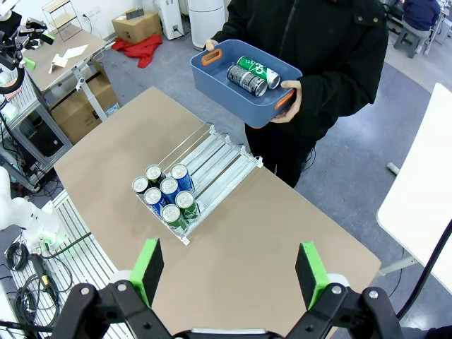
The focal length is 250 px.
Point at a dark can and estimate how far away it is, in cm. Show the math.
Pixel: (239, 75)
Edge pixels: (242, 88), (251, 72)
Apparent span = √((251 - 242)² + (88 - 72)²) = 18 px
Real span ≈ 5.1 cm
Depth = focal length · real span / apparent span = 250 · 5.1 / 18 = 70.8 cm
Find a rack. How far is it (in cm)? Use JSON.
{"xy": [217, 162], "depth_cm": 89.0}
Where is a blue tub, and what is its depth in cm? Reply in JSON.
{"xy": [206, 61], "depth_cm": 71.2}
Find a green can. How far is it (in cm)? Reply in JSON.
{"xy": [250, 65], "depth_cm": 69.1}
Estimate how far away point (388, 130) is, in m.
2.010
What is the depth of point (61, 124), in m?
1.766
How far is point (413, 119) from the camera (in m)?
2.059
